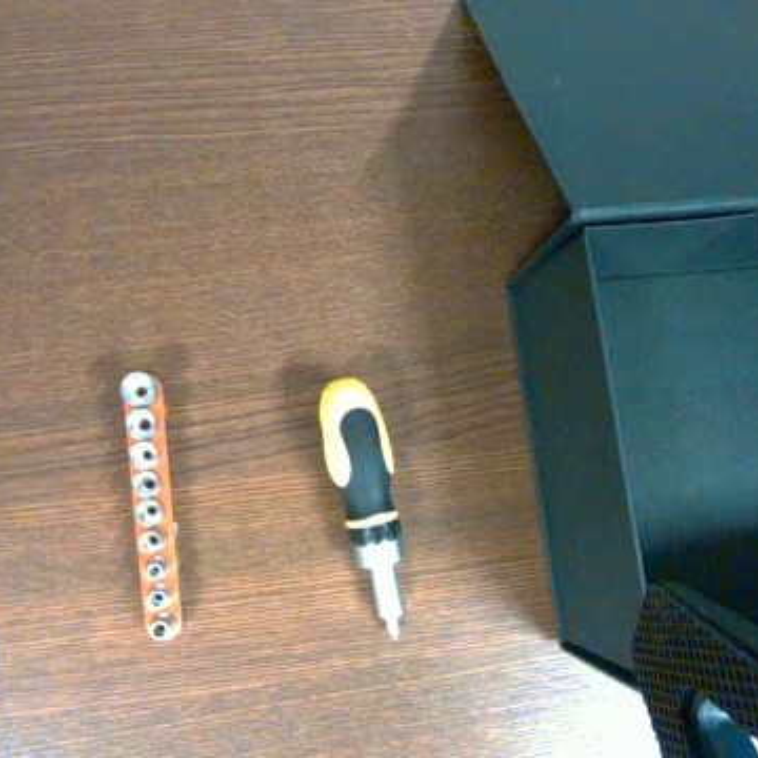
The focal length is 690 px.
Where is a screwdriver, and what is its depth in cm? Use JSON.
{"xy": [361, 464], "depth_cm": 30.3}
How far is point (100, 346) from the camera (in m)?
0.334
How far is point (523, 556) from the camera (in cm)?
32.9
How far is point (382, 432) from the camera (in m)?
0.309
